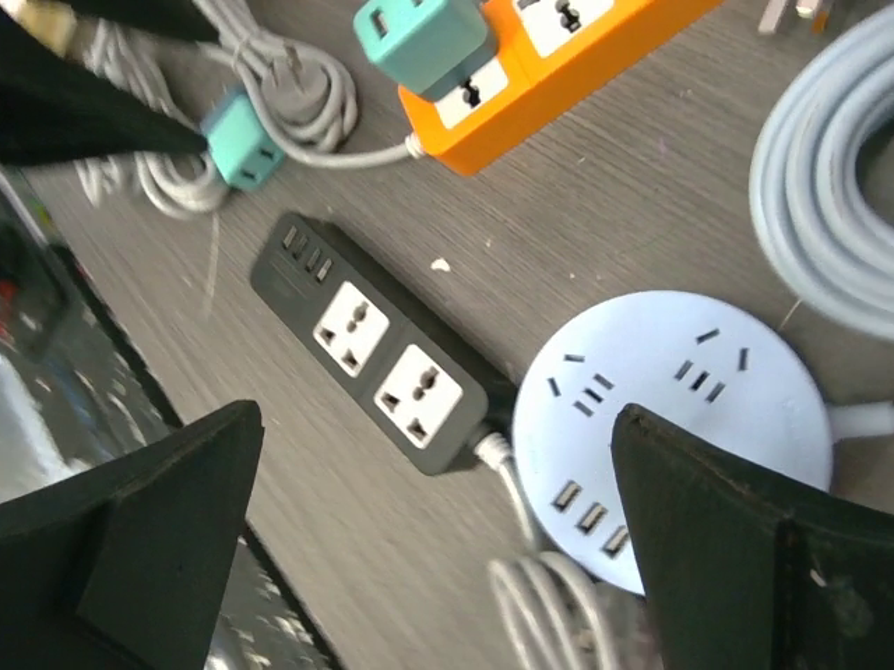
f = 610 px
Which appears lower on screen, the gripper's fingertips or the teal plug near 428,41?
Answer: the gripper's fingertips
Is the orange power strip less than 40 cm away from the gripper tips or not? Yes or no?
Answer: yes
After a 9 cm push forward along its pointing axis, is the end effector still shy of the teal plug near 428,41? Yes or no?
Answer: yes
